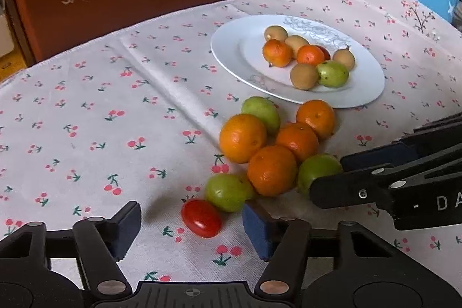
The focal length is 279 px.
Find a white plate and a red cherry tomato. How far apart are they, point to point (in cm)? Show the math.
White plate: at (361, 97), depth ≈ 23.3 cm
Red cherry tomato: at (201, 218), depth ≈ 15.7 cm
Difference across the image ≈ 17.9 cm
Depth difference = 23.3 − 15.7 = 7.6 cm
Distance = √(difference across the image² + depth difference²) = √(17.9² + 7.6²) = 19.4 cm
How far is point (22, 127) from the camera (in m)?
0.24
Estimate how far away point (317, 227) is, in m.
0.16
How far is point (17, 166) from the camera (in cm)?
20.2
